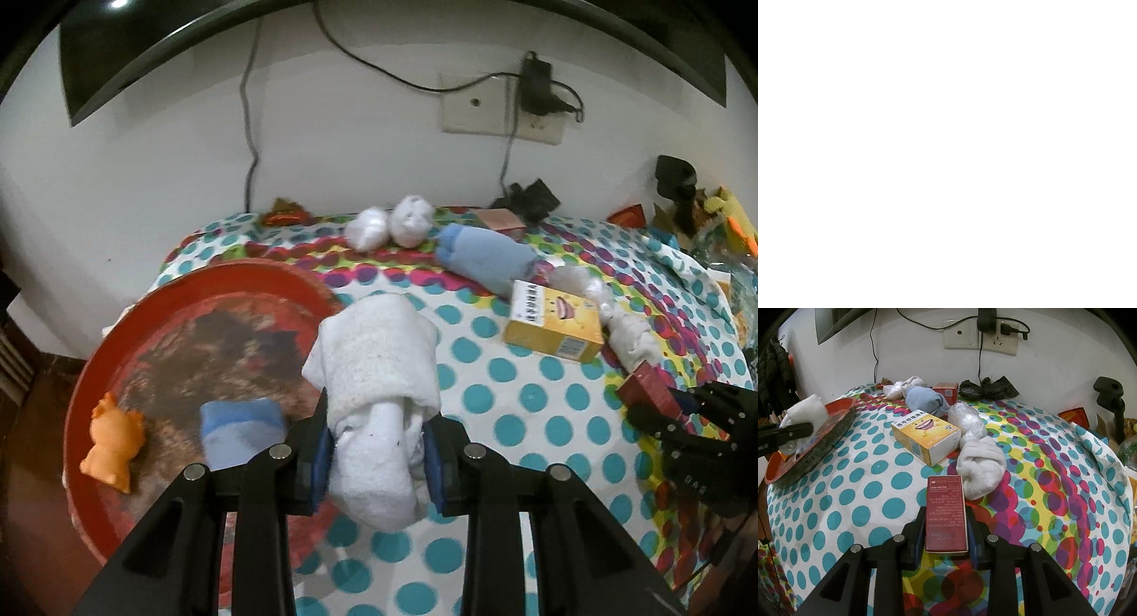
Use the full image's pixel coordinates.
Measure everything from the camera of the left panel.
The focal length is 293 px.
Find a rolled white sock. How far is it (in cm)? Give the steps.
Pixel: (379, 378)
Endpoints: (326, 414), (440, 410)
Size in pixels = √((440 - 326)² + (414 - 410)²) = 114 px
True size ≈ 3.8 cm
Depth = focal length · true size / size in pixels = 293 · 3.8 / 114 = 9.8 cm
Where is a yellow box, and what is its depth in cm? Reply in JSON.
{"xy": [556, 326], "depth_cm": 20.0}
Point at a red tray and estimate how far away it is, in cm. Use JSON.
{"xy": [156, 303], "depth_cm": 27.3}
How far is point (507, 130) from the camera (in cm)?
28.7
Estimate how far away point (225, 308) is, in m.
0.289
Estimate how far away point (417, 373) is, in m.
0.096
